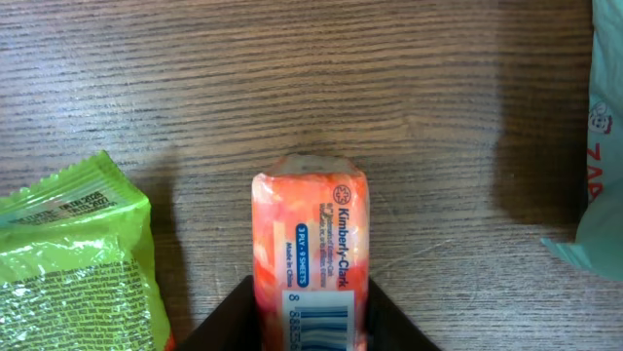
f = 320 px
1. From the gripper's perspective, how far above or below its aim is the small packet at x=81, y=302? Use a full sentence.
The up/down offset of the small packet at x=81, y=302 from the tool axis, in the gripper frame, is 1.7 cm down.
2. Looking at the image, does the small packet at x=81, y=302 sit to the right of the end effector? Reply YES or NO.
NO
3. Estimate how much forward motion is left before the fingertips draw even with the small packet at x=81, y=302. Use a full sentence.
In the pointing direction, the distance still to close between the jaws and the small packet at x=81, y=302 is 1.0 cm.
